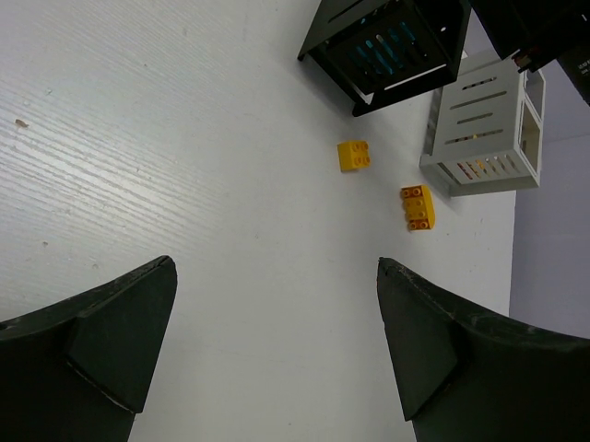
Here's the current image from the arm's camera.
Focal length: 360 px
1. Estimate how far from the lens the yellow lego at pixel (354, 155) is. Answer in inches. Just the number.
16.5
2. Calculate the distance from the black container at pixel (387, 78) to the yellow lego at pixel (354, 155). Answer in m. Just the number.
0.089
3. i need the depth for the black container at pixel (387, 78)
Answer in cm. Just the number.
39.1
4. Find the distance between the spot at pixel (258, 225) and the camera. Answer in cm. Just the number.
35.0
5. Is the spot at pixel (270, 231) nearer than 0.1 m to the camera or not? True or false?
false
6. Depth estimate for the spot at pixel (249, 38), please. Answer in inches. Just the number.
14.0
